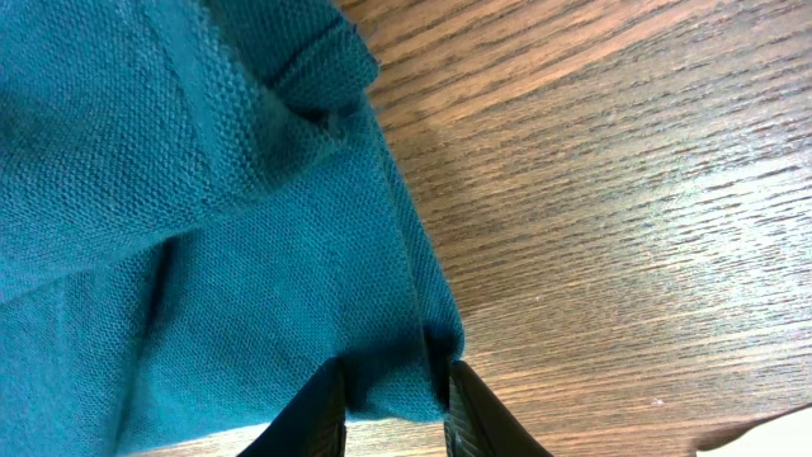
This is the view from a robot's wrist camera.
wrist-cam TCP alignment to the blue cloth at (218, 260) (mm): left 45 and up 22
the blue cloth depth estimate (mm): 100
